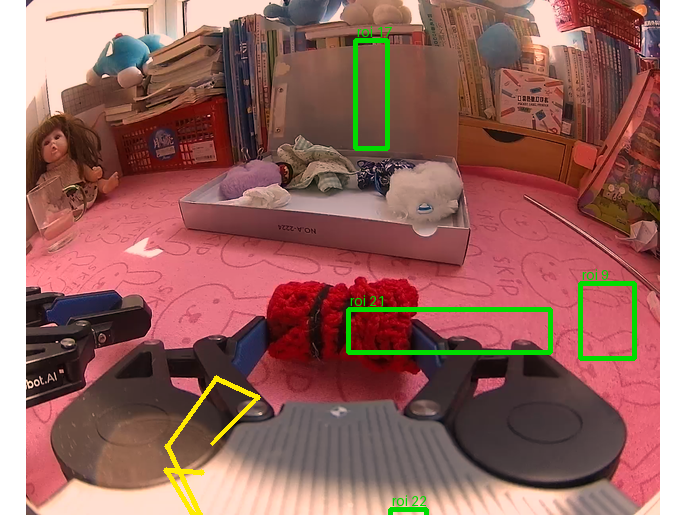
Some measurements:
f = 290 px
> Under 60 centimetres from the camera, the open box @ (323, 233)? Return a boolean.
True
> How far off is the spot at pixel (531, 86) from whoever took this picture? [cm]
About 34.4 centimetres.
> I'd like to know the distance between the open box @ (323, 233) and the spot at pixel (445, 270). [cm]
10.7 centimetres or so.
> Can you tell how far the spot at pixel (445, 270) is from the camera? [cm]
Maybe 23.0 centimetres.
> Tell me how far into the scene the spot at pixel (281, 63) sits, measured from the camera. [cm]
It's about 43.7 centimetres away.
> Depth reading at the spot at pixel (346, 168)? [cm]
The depth is 37.5 centimetres.
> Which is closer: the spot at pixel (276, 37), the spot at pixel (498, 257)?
Closer: the spot at pixel (498, 257)
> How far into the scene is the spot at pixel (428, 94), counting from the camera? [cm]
It's roughly 38.8 centimetres from the lens.
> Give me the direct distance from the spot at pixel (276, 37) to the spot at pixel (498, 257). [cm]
Looks like 50.1 centimetres.
